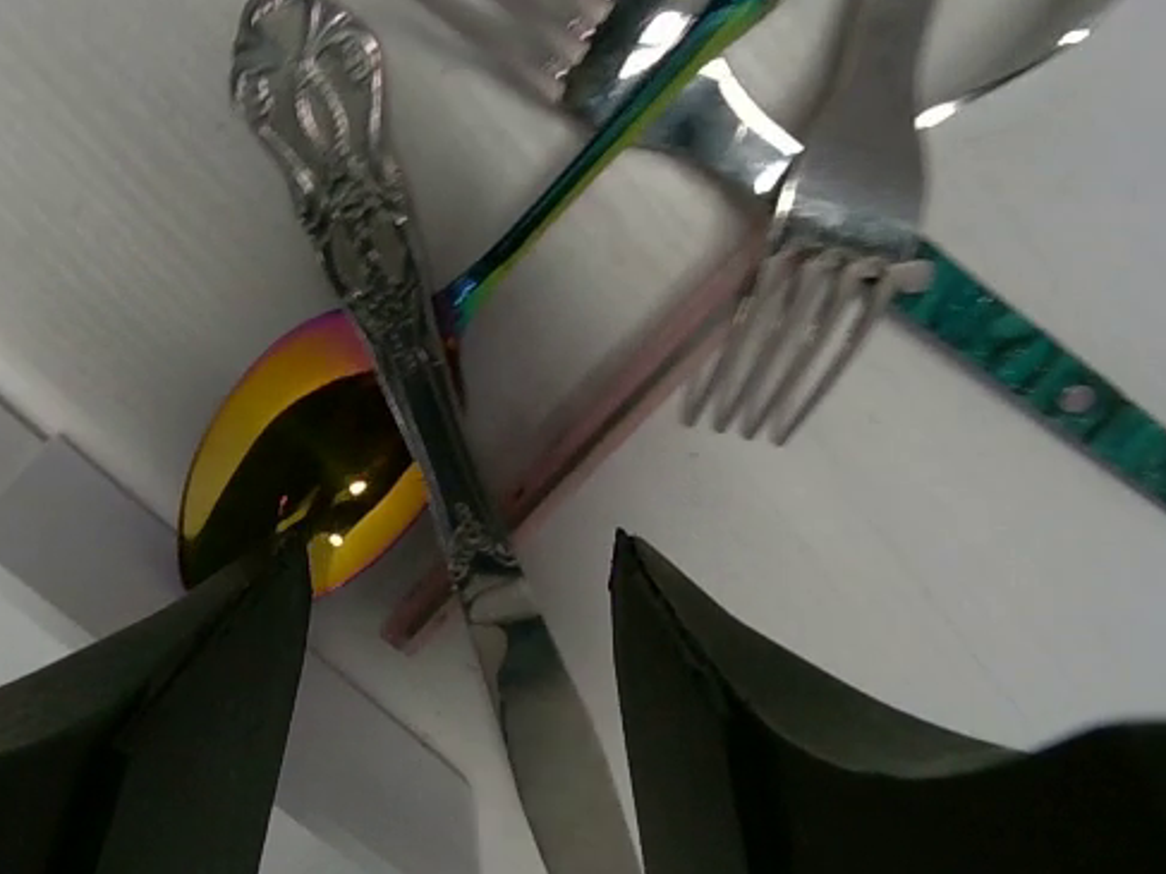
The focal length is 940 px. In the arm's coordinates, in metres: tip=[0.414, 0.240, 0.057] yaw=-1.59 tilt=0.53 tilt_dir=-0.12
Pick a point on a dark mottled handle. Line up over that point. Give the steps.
Dark mottled handle: pixel (958, 312)
Going straight down, the gripper lands at: (456, 491)
Gap right in the image ~ 0.093 m
Gap up in the image ~ 0.032 m
Image right, in the arm's axes = (cos(yaw), sin(yaw)) = (cos(-1.59), sin(-1.59)) = (-0.019, -1.000)
Image up, in the arm's axes = (-sin(yaw), cos(yaw)) = (1.000, -0.019)
Move = gap right * image right + gap up * image up = 0.093 * (-0.019, -1.000) + 0.032 * (1.000, -0.019) = (0.030, -0.094) m
Target = tip + move = (0.414, 0.240) + (0.030, -0.094) = (0.444, 0.146) m
Length of the move = sqrt(0.030**2 + (-0.094)**2) = 0.099 m
Lined up already (within 0.02 m)? 0.099 >= 0.02, so no
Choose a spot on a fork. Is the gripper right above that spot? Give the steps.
Fork: pixel (846, 240)
Going straight down, the gripper lands at: (456, 491)
Gap right in the image ~ 0.071 m
Gap up in the image ~ 0.044 m
Image right, in the arm's axes = (cos(yaw), sin(yaw)) = (cos(-1.59), sin(-1.59)) = (-0.019, -1.000)
Image up, in the arm's axes = (-sin(yaw), cos(yaw)) = (1.000, -0.019)
Move = gap right * image right + gap up * image up = 0.071 * (-0.019, -1.000) + 0.044 * (1.000, -0.019) = (0.043, -0.072) m
Target = tip + move = (0.414, 0.240) + (0.043, -0.072) = (0.457, 0.168) m
Length of the move = sqrt(0.043**2 + (-0.072)**2) = 0.084 m
Lined up (within 0.02 m)? 0.084 >= 0.02, so no
